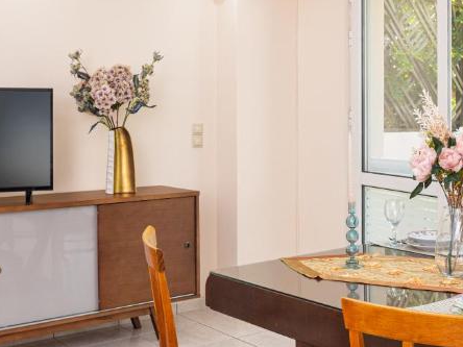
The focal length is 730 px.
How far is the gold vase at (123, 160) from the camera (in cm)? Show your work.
Edges: (124, 126), (124, 195)
Real span ≈ 39.4 cm
Span in pixels = 195 - 126 = 69 px
Depth = focal length · real span / span in pixels = 730 · 39.4 / 69 = 416.8 cm
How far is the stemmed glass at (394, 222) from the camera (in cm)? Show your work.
Edges: (393, 197), (393, 244)
Real span ≈ 16.9 cm
Span in pixels = 244 - 197 = 47 px
Depth = focal length · real span / span in pixels = 730 · 16.9 / 47 = 262.5 cm
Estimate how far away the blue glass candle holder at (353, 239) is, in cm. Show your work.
Edges: (351, 201), (353, 269)
Real span ≈ 24.5 cm
Span in pixels = √((353 - 351)² + (269 - 201)²) = 68 px
Depth = focal length · real span / span in pixels = 730 · 24.5 / 68 = 263.0 cm
